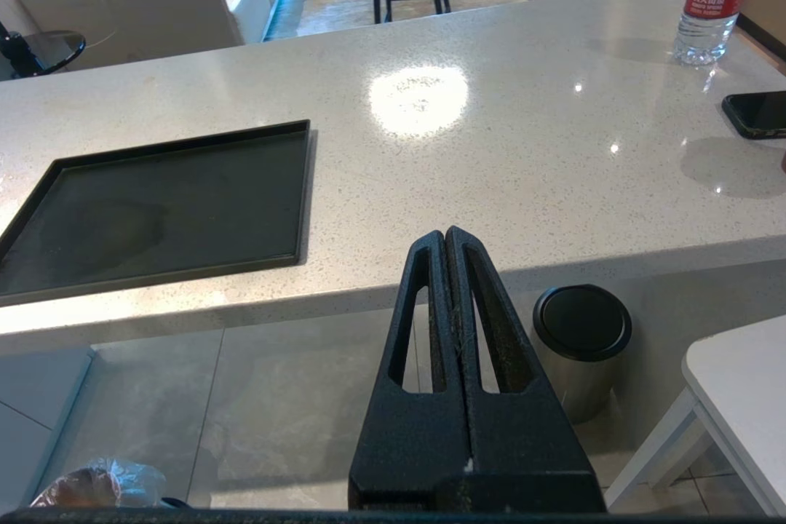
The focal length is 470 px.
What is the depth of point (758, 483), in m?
0.396
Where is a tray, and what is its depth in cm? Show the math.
Location: (144, 203)
Edge pixels: (0, 237), (308, 191)
Size in pixels = √((308 - 0)² + (237 - 191)²) = 311 px
Actual size ≈ 35.6 cm
Distance from the camera = focal length · actual size / size in pixels = 470 · 35.6 / 311 = 53.8 cm
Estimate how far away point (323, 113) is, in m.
0.640
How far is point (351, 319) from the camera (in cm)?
140.3
